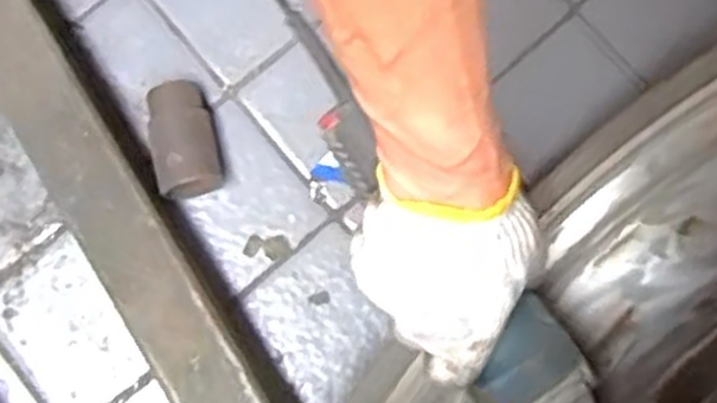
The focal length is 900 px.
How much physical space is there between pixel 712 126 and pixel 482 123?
0.981 feet

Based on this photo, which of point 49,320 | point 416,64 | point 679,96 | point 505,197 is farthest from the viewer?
point 49,320

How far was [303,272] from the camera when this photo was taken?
836 millimetres

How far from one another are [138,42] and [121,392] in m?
0.33

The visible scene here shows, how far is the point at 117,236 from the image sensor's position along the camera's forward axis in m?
0.75

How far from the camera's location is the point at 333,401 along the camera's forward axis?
2.691 ft

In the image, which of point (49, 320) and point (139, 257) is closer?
point (139, 257)

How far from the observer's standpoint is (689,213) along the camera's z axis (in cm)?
68.9

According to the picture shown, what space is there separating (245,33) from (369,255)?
0.41 meters

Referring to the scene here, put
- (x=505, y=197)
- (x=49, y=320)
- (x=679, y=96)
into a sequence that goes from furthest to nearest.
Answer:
(x=49, y=320), (x=679, y=96), (x=505, y=197)

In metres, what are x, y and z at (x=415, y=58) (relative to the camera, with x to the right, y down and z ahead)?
(0.024, -0.062, 0.388)

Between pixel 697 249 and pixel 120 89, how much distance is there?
1.728 ft

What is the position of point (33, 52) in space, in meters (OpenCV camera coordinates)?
(-0.288, -0.131, 0.775)

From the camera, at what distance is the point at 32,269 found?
830mm

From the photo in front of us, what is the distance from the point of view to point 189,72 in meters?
0.86

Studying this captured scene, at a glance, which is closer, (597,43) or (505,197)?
(505,197)

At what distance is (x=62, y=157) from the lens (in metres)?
0.76

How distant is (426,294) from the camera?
511 mm

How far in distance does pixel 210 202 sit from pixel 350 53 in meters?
0.47

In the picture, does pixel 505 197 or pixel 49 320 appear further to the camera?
pixel 49 320

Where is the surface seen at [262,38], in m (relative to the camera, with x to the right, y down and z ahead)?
(-0.094, -0.158, 0.860)

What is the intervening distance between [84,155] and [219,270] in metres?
0.17

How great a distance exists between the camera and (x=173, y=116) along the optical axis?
31.31 inches
